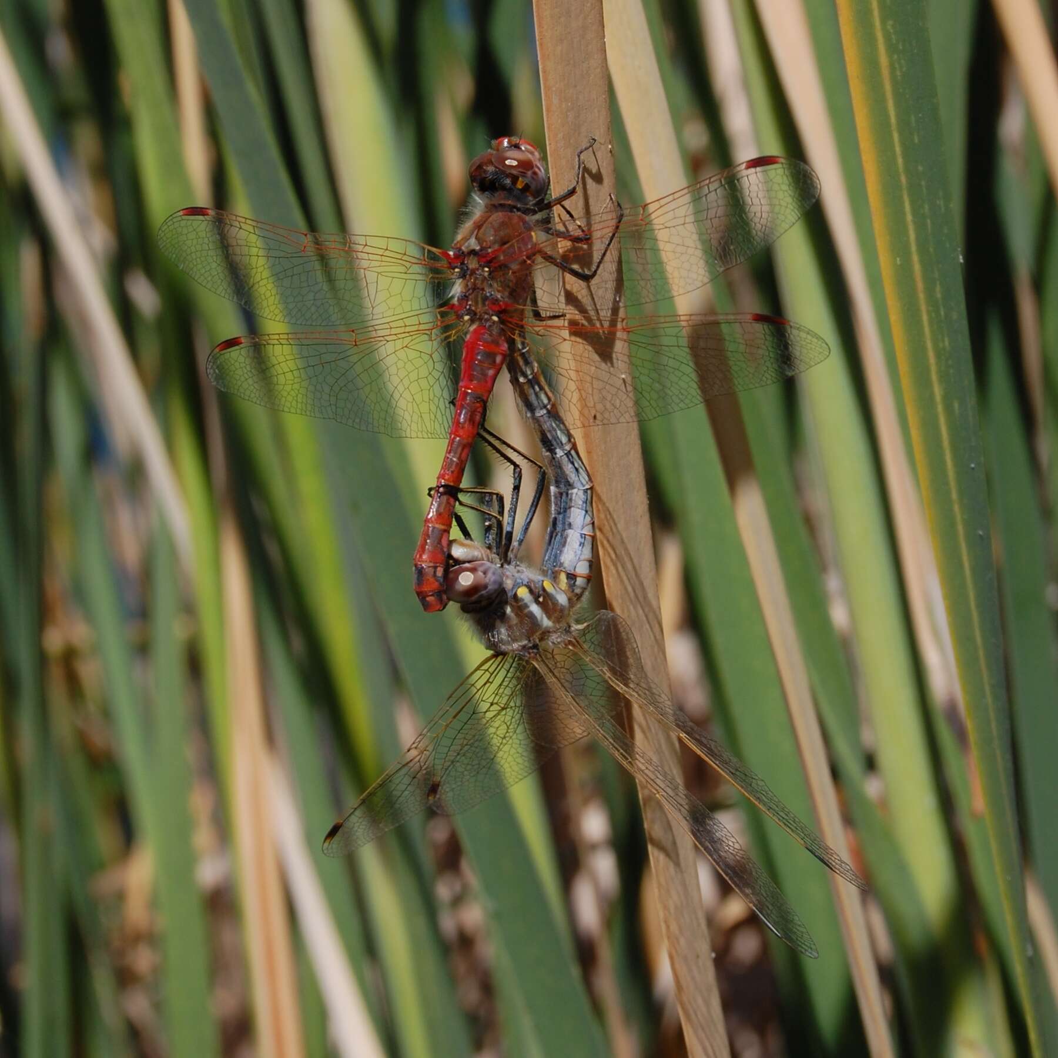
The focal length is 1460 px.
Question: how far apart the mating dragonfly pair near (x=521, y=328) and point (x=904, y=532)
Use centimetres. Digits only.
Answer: 3.5

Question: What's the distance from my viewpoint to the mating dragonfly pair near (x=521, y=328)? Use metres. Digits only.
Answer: 0.119

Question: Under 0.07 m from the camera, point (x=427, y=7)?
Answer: No

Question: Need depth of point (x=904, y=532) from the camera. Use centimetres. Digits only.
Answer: 11.4

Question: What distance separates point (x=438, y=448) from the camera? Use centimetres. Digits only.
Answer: 12.3

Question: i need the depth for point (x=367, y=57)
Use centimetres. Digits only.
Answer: 11.9

